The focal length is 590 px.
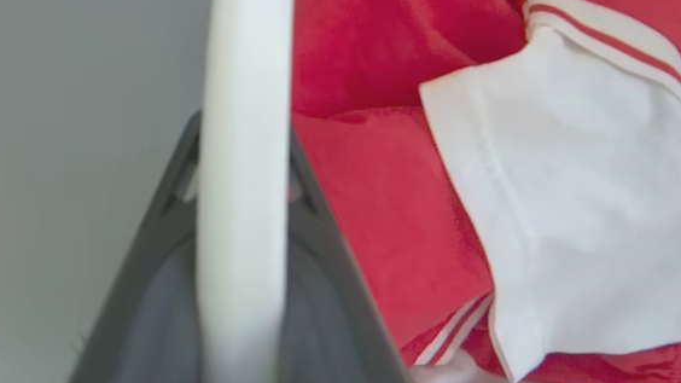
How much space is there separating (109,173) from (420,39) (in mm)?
164

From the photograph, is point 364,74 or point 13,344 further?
point 13,344

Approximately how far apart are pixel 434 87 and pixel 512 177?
0.113ft

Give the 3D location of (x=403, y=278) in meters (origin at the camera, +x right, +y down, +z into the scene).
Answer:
(0.016, 0.023, 0.173)

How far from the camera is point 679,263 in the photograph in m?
0.203

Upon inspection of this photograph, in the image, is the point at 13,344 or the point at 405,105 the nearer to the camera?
the point at 405,105

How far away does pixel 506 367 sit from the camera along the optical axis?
8.03 inches

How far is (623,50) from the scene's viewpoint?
0.175 m

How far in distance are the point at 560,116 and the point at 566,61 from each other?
0.050ft

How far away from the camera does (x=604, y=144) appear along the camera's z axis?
0.182 metres

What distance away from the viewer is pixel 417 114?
17.0 cm

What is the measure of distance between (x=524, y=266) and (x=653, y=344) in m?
0.059

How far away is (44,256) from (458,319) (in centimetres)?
17.6

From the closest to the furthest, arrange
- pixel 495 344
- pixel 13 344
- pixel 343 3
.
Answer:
pixel 343 3
pixel 495 344
pixel 13 344

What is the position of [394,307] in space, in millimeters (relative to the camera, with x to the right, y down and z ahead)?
(14, 31, 175)

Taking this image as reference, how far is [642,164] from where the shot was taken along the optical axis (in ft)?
0.613

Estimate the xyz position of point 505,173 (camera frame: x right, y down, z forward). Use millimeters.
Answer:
(45, -6, 177)

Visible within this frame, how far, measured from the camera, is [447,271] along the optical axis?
0.587ft

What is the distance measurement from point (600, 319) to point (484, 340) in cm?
3.5

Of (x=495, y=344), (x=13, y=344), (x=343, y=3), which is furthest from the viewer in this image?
(x=13, y=344)

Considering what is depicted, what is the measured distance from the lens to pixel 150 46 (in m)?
0.287

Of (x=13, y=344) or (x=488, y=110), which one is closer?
(x=488, y=110)

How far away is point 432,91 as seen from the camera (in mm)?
166
